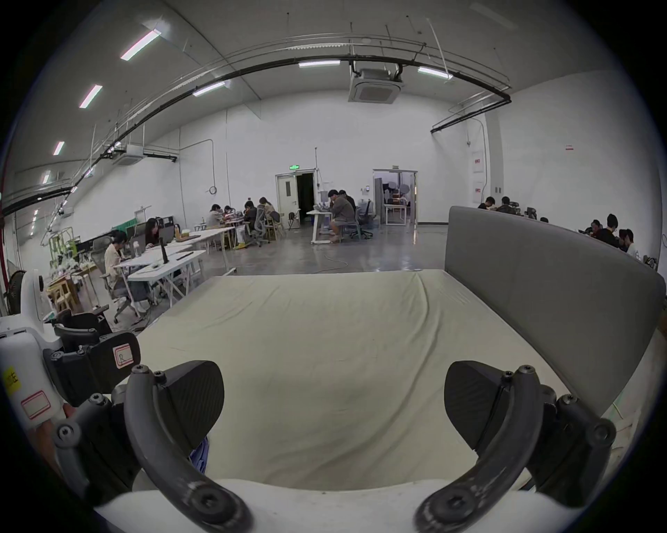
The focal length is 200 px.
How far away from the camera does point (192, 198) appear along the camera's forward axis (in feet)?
22.11

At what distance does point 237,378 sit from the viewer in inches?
22.70

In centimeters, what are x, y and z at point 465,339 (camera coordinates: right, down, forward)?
(55.6, 30.6, 67.6)

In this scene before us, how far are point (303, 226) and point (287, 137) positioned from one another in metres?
3.48

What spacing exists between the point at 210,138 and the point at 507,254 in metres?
9.41

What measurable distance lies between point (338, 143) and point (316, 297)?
675.1cm

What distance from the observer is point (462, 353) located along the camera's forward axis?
0.61m

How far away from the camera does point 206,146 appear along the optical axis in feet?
19.77

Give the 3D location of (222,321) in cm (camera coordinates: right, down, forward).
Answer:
(-58.3, 28.9, 91.0)

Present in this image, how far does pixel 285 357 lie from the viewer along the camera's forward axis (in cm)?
69.1

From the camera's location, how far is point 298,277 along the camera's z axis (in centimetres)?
144.4

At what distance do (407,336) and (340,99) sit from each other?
26.058 feet

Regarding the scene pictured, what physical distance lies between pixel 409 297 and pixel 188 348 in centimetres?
117.1

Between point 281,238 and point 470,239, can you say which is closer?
point 470,239

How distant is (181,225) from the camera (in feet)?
23.39

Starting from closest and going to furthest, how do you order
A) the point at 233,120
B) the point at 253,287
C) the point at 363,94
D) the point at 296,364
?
the point at 296,364
the point at 253,287
the point at 363,94
the point at 233,120

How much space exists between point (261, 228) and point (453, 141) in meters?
7.70

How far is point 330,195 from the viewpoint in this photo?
170.26 inches

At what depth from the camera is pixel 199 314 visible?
96.3 centimetres

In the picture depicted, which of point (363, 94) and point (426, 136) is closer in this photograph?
point (363, 94)

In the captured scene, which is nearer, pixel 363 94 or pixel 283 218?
pixel 363 94

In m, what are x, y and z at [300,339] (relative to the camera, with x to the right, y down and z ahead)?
(-0.139, 0.306, 0.793)

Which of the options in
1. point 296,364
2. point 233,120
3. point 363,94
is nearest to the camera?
point 296,364
